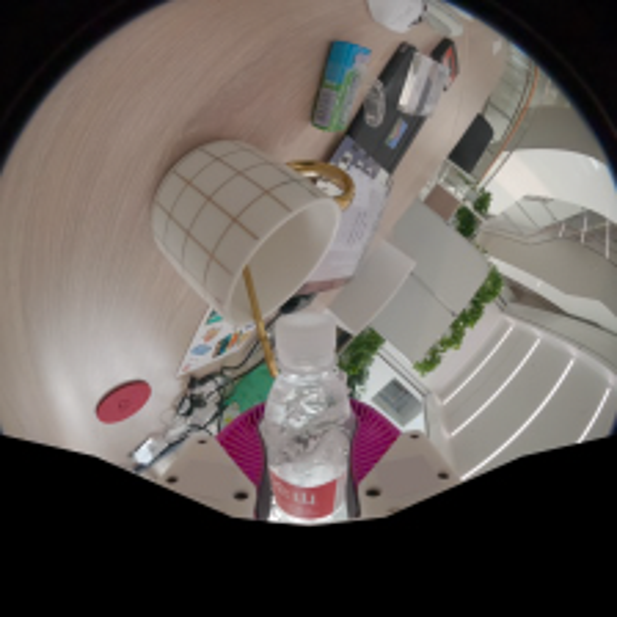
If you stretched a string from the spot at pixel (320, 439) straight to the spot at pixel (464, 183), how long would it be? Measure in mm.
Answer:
Somewhere around 3540 millimetres.
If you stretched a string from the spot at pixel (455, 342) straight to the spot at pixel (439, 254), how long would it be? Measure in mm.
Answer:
Somewhere around 1055 millimetres.
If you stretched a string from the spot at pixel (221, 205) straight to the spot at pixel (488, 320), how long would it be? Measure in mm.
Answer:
Somewhere around 7328 millimetres.
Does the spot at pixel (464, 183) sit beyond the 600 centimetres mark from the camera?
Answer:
No
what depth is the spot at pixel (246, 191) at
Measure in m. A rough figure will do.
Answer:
It's roughly 0.09 metres from the lens.
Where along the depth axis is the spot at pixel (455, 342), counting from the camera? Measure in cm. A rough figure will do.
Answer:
The camera is 245 centimetres from the spot at pixel (455, 342).
